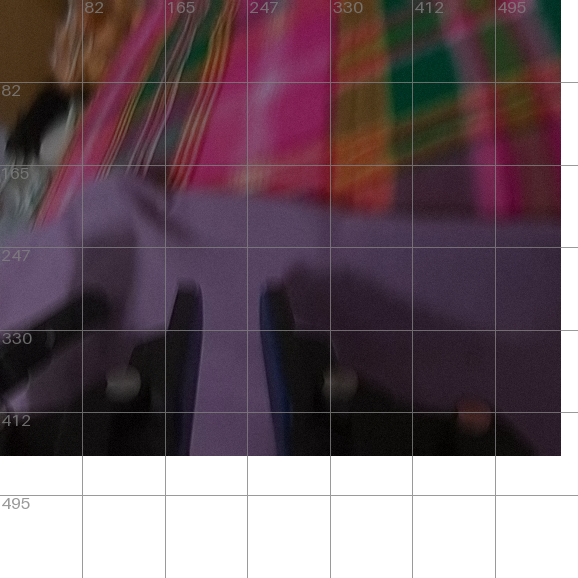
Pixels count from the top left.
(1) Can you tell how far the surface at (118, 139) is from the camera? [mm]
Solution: 403 mm
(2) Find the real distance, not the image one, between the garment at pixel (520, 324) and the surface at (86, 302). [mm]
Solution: 205 mm
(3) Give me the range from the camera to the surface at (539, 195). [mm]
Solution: 122 mm
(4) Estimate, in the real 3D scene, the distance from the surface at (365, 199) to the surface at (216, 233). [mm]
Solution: 71 mm
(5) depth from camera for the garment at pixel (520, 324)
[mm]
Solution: 103 mm
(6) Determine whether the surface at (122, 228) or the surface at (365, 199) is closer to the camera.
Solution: the surface at (365, 199)
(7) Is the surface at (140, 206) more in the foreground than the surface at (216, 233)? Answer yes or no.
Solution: no
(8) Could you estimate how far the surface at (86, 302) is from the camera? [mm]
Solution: 220 mm
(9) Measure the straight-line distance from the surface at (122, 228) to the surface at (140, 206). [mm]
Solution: 22 mm
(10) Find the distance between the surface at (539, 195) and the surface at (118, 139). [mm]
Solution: 377 mm
